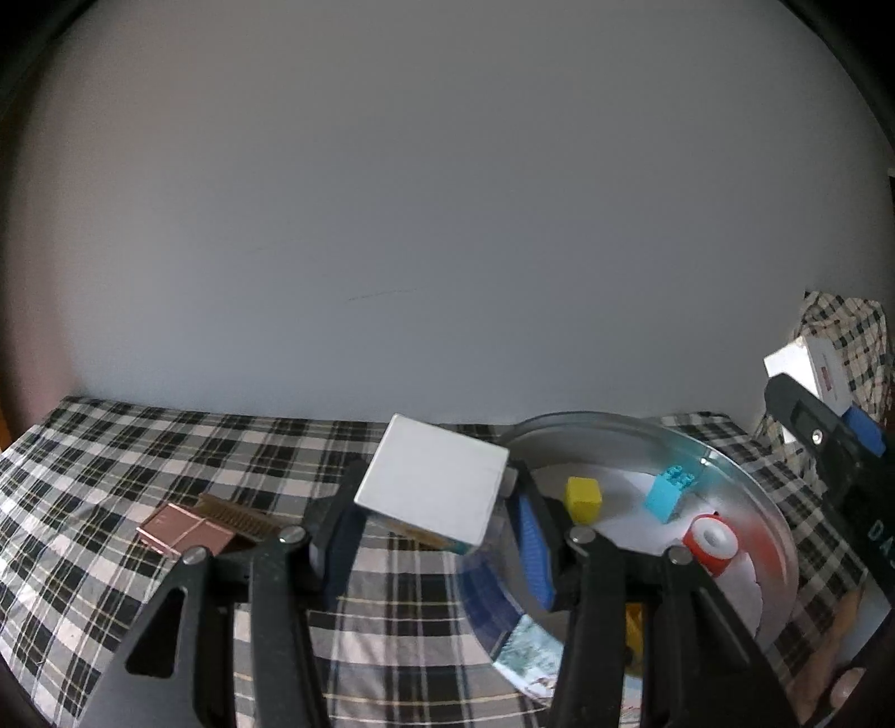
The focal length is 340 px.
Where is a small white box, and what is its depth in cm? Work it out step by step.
Position in the image: (433, 484)
Endpoints: (370, 464), (493, 505)
Size in the image = √((493 − 370)² + (505 − 464)²) = 130 px
True size ≈ 3.7 cm
Distance from the camera = focal length × true size / size in the image = 340 × 3.7 / 130 = 9.7 cm
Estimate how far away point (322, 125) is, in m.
0.259
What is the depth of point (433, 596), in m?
0.190
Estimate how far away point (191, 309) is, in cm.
31.5
